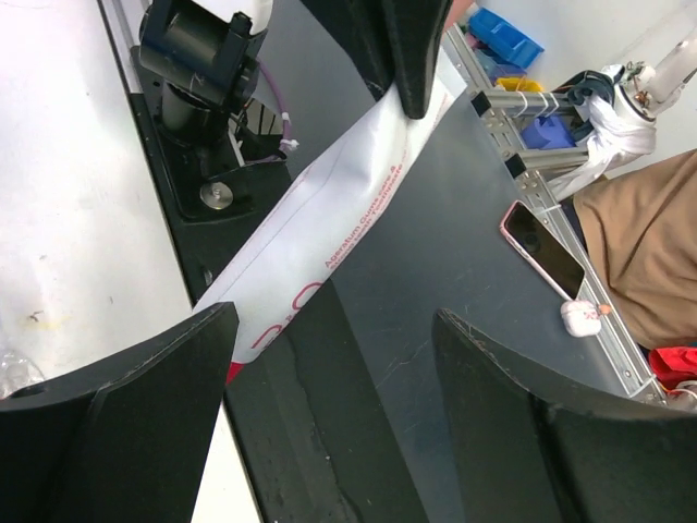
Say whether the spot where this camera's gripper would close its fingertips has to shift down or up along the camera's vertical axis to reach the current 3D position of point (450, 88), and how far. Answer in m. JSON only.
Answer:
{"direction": "up", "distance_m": 0.082}

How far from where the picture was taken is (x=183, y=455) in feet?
0.345

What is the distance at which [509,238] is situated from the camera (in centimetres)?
58.6

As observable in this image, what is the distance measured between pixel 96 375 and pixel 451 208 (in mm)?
525

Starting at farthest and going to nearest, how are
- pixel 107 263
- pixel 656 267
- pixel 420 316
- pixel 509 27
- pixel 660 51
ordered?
pixel 509 27 > pixel 660 51 > pixel 656 267 > pixel 420 316 > pixel 107 263

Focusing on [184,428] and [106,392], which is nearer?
[106,392]

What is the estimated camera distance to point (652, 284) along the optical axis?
2.644 ft

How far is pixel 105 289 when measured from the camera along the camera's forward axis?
0.333 m

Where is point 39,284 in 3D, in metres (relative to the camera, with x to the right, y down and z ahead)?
(-0.227, 0.014, 0.313)

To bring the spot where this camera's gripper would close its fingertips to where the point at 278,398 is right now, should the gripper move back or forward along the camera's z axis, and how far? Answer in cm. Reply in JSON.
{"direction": "forward", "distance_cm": 21.2}

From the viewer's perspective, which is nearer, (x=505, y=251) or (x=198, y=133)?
(x=198, y=133)

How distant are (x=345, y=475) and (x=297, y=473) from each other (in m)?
0.043

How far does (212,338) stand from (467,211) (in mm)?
503

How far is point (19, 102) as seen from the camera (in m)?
0.358

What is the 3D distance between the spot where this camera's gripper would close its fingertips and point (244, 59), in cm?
24.2

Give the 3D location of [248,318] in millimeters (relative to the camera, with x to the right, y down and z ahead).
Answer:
(-35, 19, 154)

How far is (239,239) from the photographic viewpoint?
404 millimetres

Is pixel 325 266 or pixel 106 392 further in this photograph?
pixel 325 266

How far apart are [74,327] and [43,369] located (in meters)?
0.034

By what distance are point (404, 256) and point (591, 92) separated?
1.870ft

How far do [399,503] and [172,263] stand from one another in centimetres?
28.8

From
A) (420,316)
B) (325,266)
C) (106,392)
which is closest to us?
(106,392)

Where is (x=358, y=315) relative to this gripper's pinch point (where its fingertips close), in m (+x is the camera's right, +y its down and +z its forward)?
(0.018, 0.032, 0.283)

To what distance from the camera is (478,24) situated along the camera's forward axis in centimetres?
209.3

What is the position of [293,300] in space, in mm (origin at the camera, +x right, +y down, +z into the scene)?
(-19, 12, 154)

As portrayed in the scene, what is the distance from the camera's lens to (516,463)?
0.244ft

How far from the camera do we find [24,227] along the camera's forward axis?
0.323 metres
